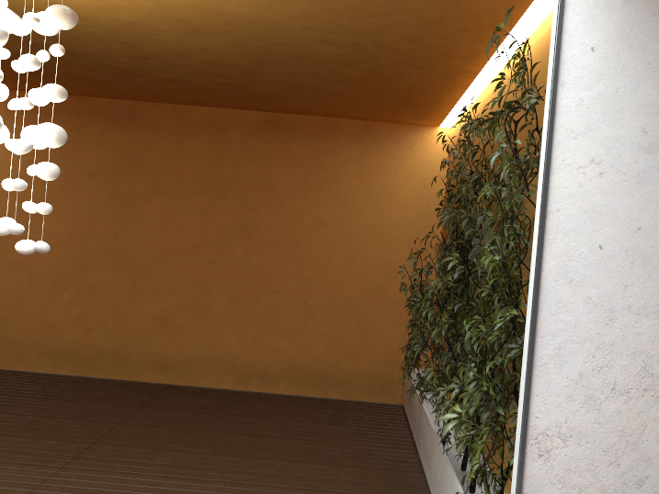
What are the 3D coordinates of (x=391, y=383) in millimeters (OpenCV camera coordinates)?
(660, 1461, 8721)

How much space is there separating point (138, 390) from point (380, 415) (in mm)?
2449

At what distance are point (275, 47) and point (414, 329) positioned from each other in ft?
7.32

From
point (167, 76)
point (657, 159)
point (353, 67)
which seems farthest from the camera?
point (167, 76)

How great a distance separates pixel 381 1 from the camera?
440cm

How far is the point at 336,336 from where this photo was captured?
8.74 meters

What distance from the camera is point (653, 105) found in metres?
2.98

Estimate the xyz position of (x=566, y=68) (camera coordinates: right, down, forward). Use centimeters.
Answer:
(88, -66, 299)

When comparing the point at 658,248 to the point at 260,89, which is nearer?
the point at 658,248

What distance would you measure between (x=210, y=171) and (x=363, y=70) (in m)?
3.04

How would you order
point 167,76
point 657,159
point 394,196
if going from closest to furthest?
1. point 657,159
2. point 167,76
3. point 394,196

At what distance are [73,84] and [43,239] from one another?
1767mm

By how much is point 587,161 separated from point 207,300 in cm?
627

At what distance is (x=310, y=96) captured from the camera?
24.8 feet

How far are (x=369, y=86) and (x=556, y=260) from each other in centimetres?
411

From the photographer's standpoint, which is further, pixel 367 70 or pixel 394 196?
pixel 394 196

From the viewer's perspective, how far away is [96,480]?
208 inches

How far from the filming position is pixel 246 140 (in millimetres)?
8748

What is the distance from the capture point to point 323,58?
5909 mm

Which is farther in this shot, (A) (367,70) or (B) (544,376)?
(A) (367,70)

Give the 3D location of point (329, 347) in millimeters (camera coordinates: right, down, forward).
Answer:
(1, 1078, 8739)

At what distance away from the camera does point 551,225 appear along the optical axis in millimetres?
2996

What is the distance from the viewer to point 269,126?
8740mm
